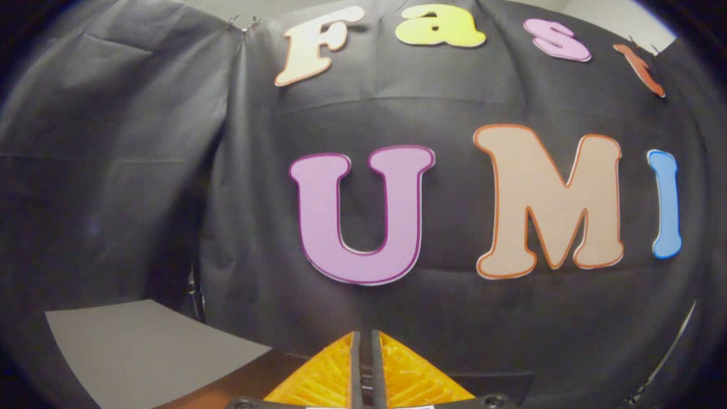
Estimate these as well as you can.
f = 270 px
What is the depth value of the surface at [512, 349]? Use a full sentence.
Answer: The range from the camera to the surface at [512, 349] is 392 millimetres.
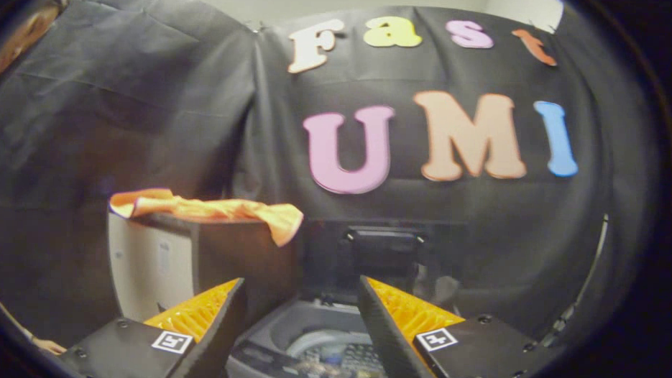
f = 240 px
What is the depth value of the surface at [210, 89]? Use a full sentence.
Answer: The range from the camera to the surface at [210, 89] is 812 millimetres.
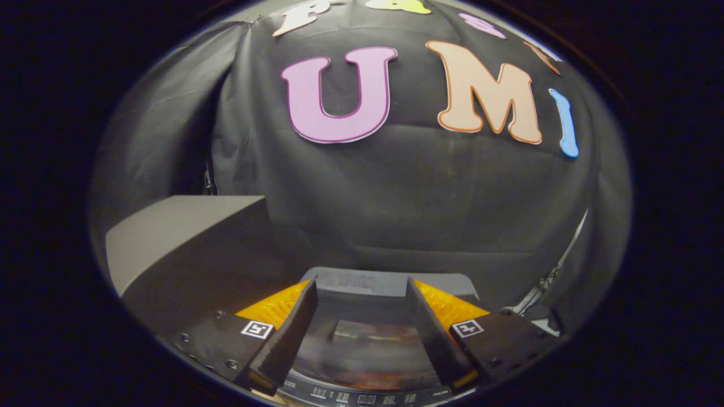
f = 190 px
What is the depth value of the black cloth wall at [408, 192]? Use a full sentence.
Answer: The range from the camera to the black cloth wall at [408, 192] is 451 millimetres.
